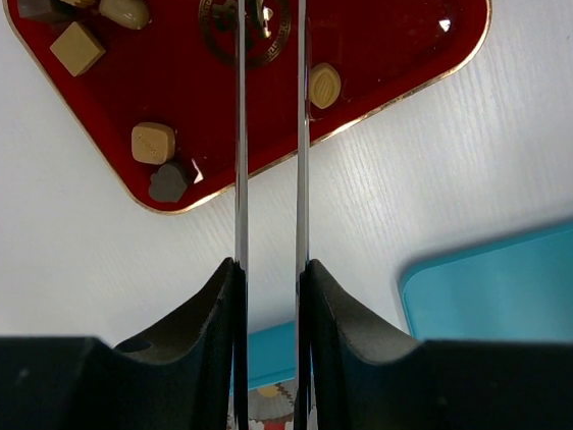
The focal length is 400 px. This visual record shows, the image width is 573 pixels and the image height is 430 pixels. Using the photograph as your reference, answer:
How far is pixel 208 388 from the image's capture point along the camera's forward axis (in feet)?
0.23

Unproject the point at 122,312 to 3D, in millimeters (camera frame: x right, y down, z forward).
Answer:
(-135, 80, 327)

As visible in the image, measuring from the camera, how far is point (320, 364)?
0.313ft

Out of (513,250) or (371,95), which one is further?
(513,250)

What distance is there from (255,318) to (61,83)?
0.21m

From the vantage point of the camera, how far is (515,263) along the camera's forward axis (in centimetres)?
28.3

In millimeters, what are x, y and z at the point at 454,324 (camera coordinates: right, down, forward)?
(129, 84, 307)

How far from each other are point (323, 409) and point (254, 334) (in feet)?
0.79

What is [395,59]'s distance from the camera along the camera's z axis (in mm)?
237

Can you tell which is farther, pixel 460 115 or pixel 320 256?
pixel 320 256

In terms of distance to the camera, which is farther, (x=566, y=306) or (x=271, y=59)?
(x=566, y=306)

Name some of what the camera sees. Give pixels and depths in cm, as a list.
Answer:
- red tray (393, 34): 23.2 cm

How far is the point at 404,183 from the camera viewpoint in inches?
10.52

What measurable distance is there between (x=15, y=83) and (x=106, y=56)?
0.07 m

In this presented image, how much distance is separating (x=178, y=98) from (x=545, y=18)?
22.0 centimetres

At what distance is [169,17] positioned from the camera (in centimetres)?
23.8

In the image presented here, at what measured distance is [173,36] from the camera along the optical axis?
0.792 ft

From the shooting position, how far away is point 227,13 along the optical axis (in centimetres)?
23.4
